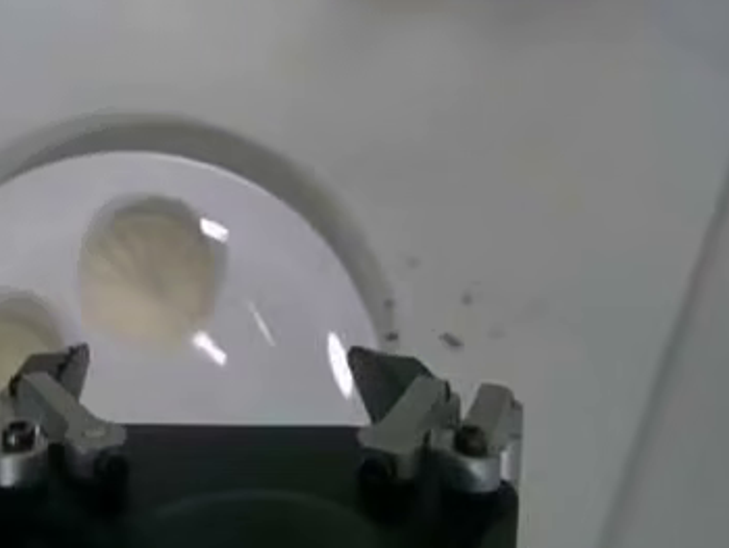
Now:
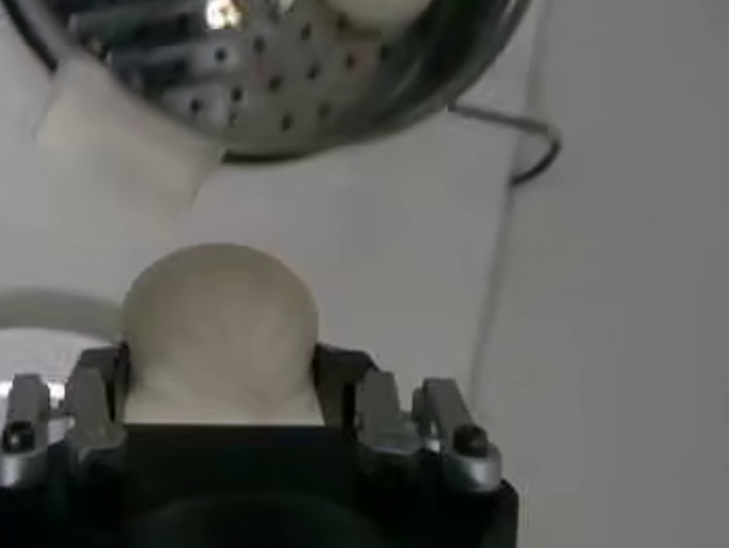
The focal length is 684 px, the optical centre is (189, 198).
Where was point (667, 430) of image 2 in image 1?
out of view
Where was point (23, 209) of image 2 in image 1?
[169, 23]
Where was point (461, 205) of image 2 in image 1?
[699, 75]
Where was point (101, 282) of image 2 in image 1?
[249, 117]
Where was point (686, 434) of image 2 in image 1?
out of view
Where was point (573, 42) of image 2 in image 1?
out of view
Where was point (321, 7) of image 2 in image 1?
out of view
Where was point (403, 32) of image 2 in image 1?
out of view
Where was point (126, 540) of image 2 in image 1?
on the gripper
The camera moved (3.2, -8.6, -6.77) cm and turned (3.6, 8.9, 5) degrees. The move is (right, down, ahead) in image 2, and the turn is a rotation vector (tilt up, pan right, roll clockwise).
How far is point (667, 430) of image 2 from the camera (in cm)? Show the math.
Match in image 1: out of view, so can't triangulate
Depth by eye ≈ 61.8 cm
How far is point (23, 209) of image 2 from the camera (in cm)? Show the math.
Match in image 1: (169, 23)
Lens distortion: small
Corrected for the turn = (169, 23) rotated by (-3.6, -8.9, -5) degrees = (49, 72)
Parallax in y = 72 − 209 = -137 px
Pixels from centre = 72 − 198 = -126 px
Depth = (focal length × move down − pixels from centre × move ahead) ÷ parallax = (684 × (-8.6) − (-126) × (-6.77)) ÷ (-137) = (-5882.4 − 853.02) ÷ (-137) = -6735.42 ÷ (-137) = 49.2 cm
